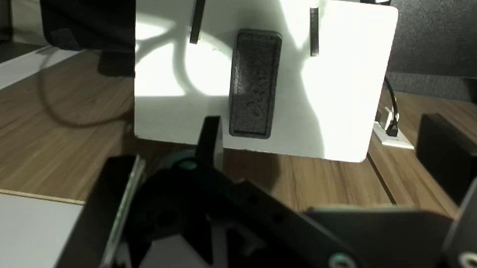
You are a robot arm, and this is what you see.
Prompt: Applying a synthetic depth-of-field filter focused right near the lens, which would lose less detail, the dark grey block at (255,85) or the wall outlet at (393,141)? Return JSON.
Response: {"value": "the dark grey block"}

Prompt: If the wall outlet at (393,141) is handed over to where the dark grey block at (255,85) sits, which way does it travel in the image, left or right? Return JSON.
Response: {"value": "left"}

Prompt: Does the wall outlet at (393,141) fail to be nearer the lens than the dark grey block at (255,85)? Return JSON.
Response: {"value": "yes"}

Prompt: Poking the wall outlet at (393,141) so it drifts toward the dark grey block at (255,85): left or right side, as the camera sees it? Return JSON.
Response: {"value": "right"}

